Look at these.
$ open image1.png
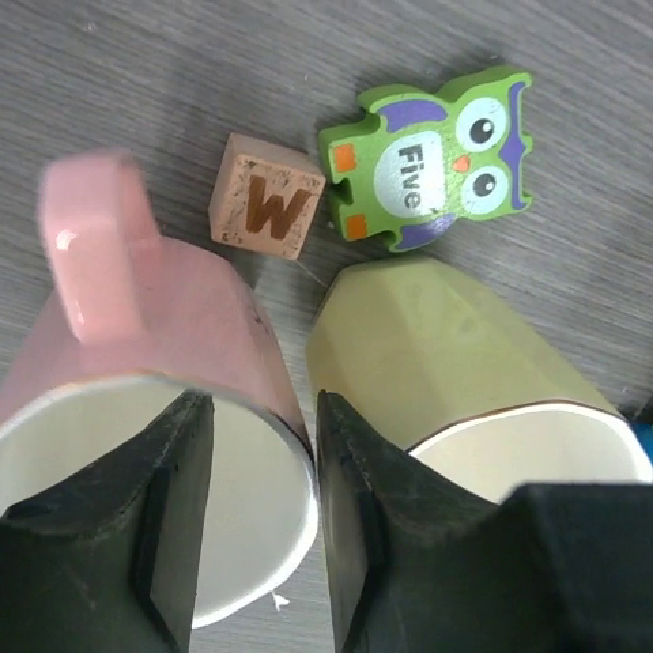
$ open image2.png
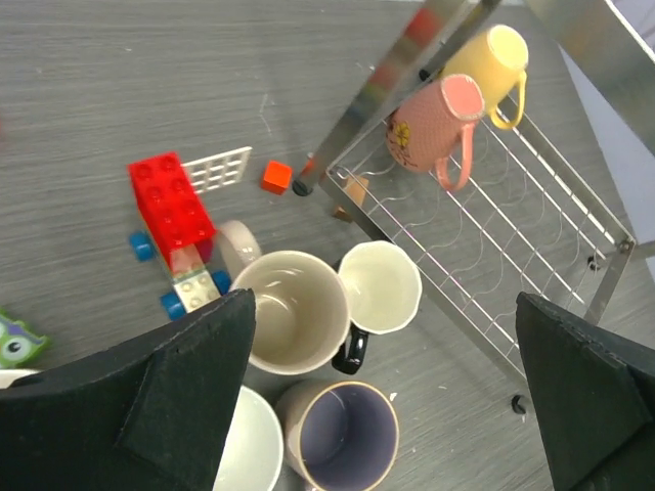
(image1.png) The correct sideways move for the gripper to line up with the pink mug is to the left.
